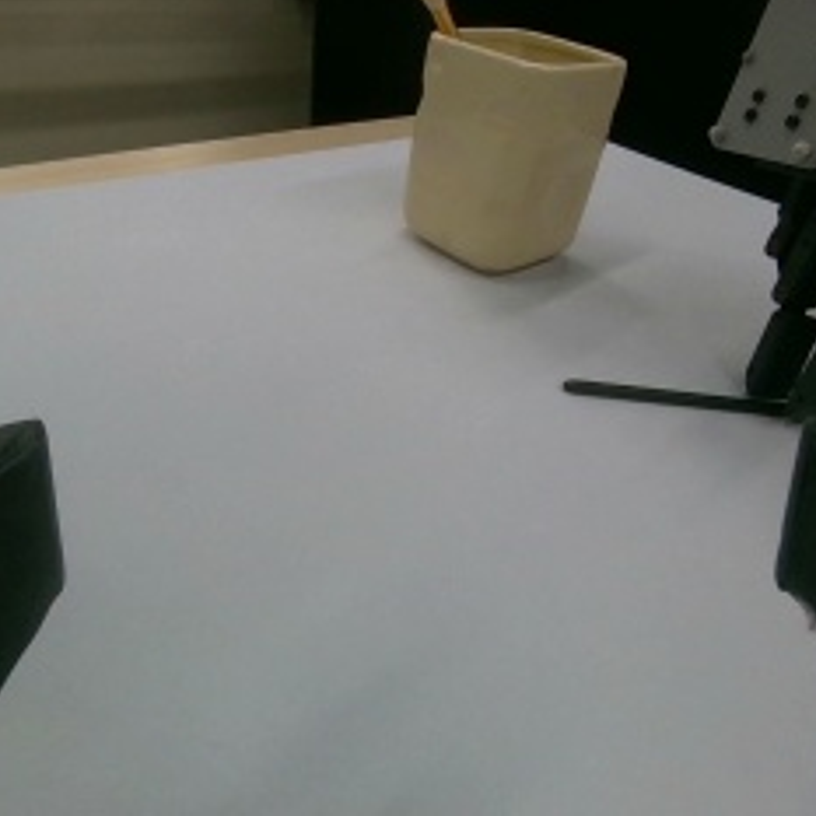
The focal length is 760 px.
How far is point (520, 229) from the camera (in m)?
0.40
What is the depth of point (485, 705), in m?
0.20
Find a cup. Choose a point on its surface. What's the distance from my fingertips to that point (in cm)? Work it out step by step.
Where the fingertips would meet: pixel (407, 446), depth ~ 11.4 cm
Cup: pixel (520, 92), depth ~ 35.6 cm
Forward = object depth - fingertip depth = 35.6 - 11.4 = 24.2 cm
Right of the fingertips ~ 7.3 cm
Down from the fingertips ~ -15.0 cm
Total distance = sqrt(forward**2 + right**2 + down**2) = sqrt(24.2**2 + 7.3**2 + (-15.0)**2) = 29.4 cm
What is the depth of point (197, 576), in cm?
22.3
